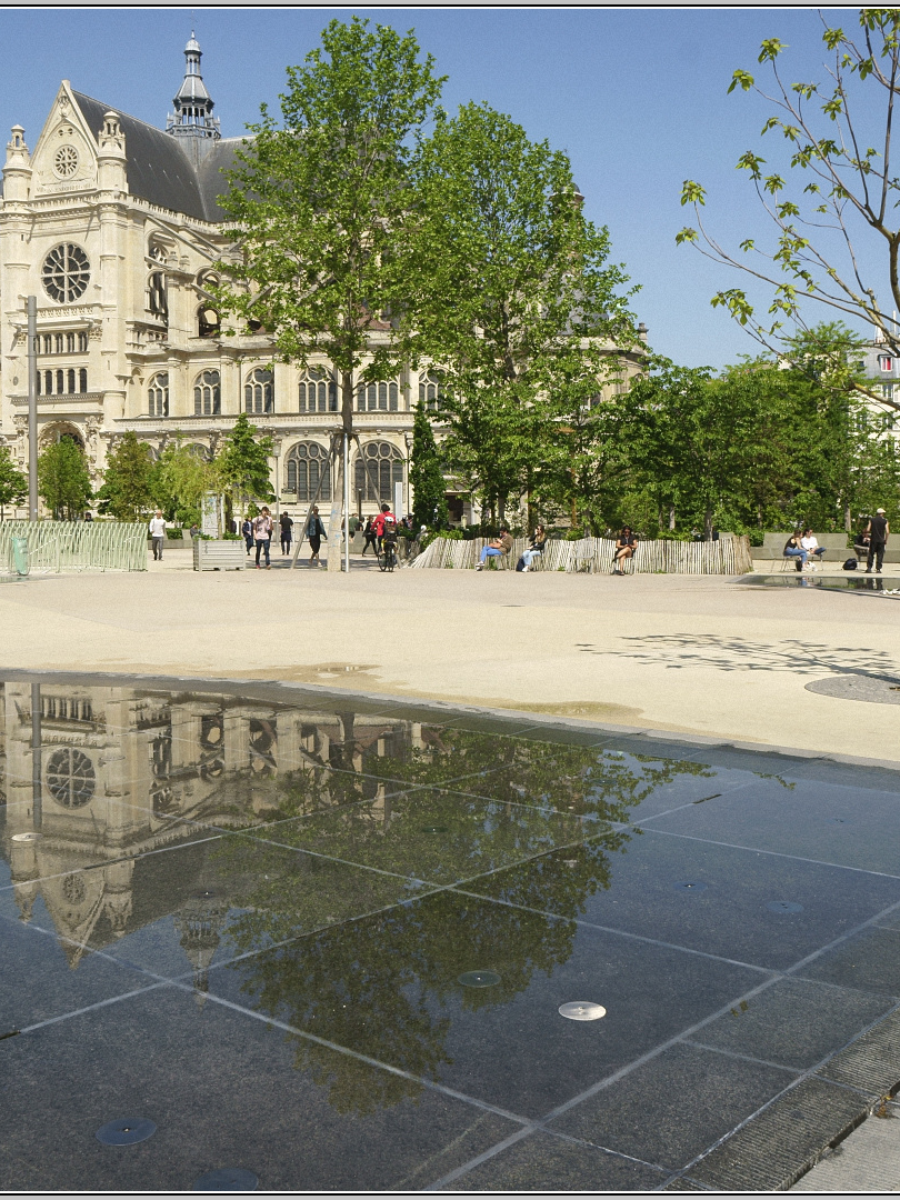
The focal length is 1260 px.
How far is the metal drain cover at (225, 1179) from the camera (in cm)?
294.9
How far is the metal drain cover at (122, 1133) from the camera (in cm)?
315.0
